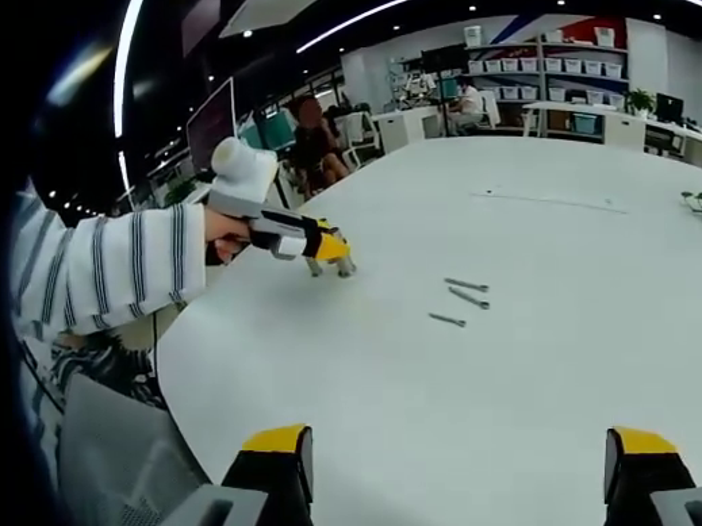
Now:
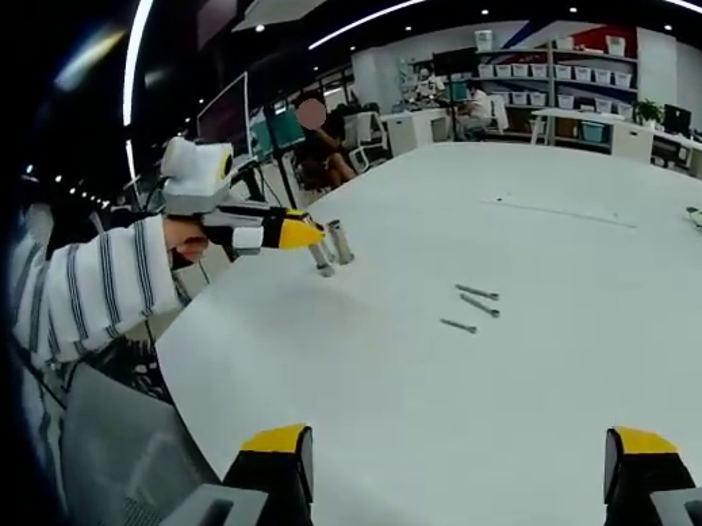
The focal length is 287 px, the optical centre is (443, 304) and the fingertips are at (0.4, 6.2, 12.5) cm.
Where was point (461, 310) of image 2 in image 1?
[450, 303]
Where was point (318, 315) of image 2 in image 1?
[310, 315]
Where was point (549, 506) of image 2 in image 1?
[545, 502]
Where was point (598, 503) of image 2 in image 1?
[598, 503]
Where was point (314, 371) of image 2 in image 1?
[307, 370]
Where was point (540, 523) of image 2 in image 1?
[536, 520]
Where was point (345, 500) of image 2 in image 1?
[345, 500]
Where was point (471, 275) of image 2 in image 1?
[461, 268]
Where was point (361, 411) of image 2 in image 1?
[353, 409]
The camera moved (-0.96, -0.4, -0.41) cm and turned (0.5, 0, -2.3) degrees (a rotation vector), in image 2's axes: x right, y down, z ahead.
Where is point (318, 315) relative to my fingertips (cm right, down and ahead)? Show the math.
Match in image 1: (310, 315)
Lens distortion: small
Corrected for the turn = (310, 315) rotated by (-0.5, 0, 2.3) degrees = (310, 312)
Disparity in x = 310 − 318 = -8 px, too small to triangulate
Depth ≈ 32.7 cm
Right of the camera ≈ -15.3 cm
Down from the camera ≈ 1.4 cm
Offset = (right, down, depth) − fingertips = (-15.3, 1.4, 32.7) − (0.4, 6.2, 12.5) = (-15.7, -4.8, 20.2) cm
Is that point where the fingertips would close? no
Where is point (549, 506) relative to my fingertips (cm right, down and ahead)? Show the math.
Match in image 1: (545, 502)
Lens distortion: too large to triangulate
Depth ≈ 15.0 cm
Right of the camera ≈ 7.2 cm
Down from the camera ≈ 13.8 cm
Offset = (right, down, depth) − fingertips = (7.2, 13.8, 15.0) − (0.4, 6.2, 12.5) = (6.8, 7.6, 2.5) cm
Is that point where the fingertips would close? no
